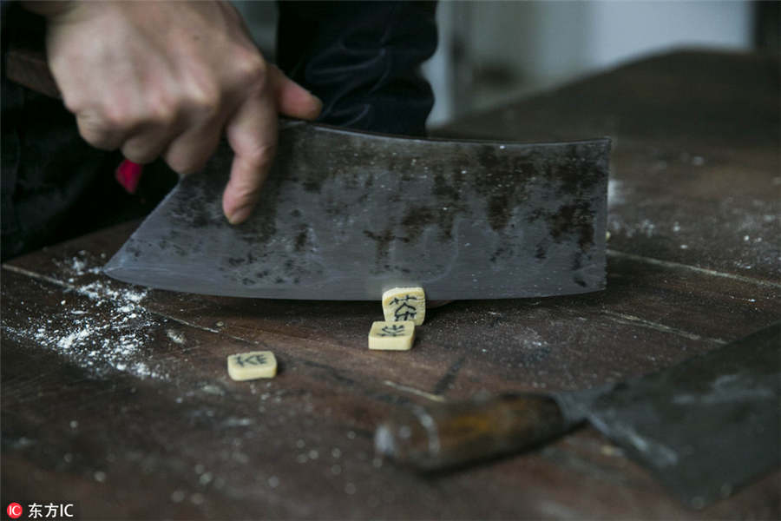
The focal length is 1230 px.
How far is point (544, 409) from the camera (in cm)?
54.6
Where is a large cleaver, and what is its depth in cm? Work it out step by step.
Position in the image: (385, 220)
Endpoints: (111, 259), (604, 207)
Apparent size = √((604 − 111)² + (259 − 207)²) = 496 px
True size ≈ 26.4 cm
Distance from the camera = focal length × true size ÷ apparent size = 1230 × 26.4 ÷ 496 = 65.5 cm
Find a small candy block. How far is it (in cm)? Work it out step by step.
Position in the image: (252, 365)
Endpoints: (228, 367), (276, 363)
Apparent size = √((276 − 228)² + (367 − 363)²) = 48 px
True size ≈ 2.4 cm
Distance from the camera = focal length × true size ÷ apparent size = 1230 × 2.4 ÷ 48 = 61.5 cm
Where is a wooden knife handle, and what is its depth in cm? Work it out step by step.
Position in the image: (469, 431)
Endpoints: (375, 445), (564, 415)
Apparent size = √((564 − 375)² + (445 − 415)²) = 191 px
True size ≈ 8.3 cm
Distance from the camera = focal length × true size ÷ apparent size = 1230 × 8.3 ÷ 191 = 53.5 cm
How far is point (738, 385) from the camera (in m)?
0.566
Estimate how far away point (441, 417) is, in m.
0.526
